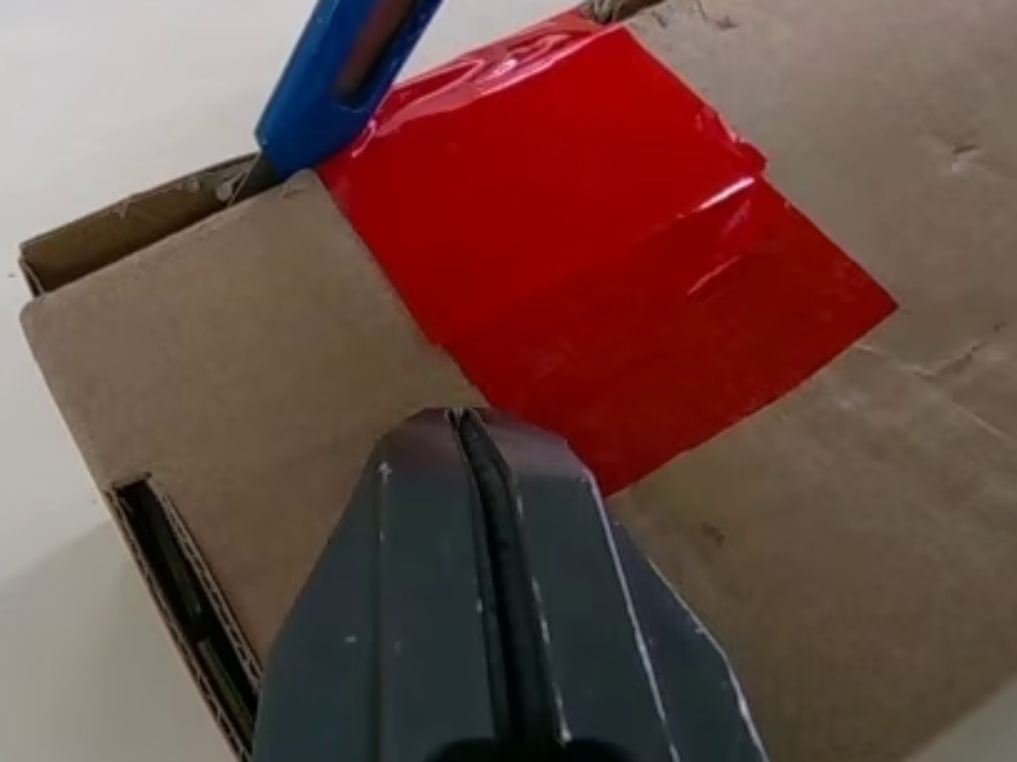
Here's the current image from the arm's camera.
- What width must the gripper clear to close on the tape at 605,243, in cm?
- Approximately 5.7 cm.
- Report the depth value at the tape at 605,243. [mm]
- It's 116 mm away.
